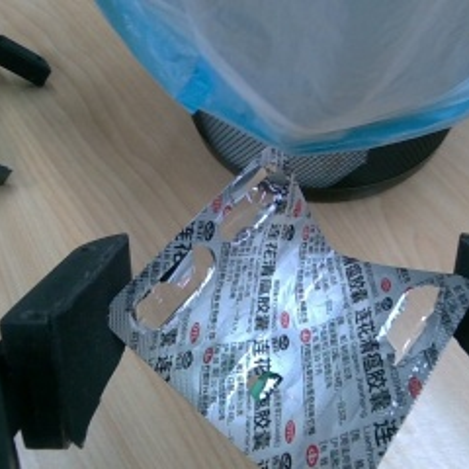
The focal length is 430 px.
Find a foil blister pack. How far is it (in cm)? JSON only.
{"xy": [296, 335], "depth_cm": 8.7}
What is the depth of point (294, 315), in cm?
8.9
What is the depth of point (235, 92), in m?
0.178
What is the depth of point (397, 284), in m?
0.088
